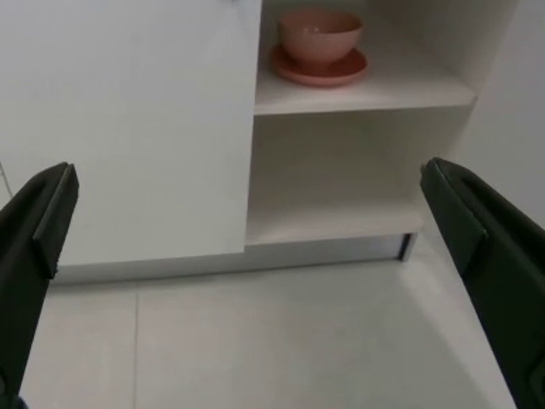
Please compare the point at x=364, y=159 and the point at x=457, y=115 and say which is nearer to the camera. point at x=457, y=115
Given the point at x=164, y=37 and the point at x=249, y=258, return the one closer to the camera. point at x=164, y=37
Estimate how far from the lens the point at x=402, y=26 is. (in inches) 37.9
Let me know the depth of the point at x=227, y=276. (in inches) 37.4
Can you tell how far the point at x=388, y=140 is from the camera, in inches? 40.9
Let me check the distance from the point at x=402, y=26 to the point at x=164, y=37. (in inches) 21.8
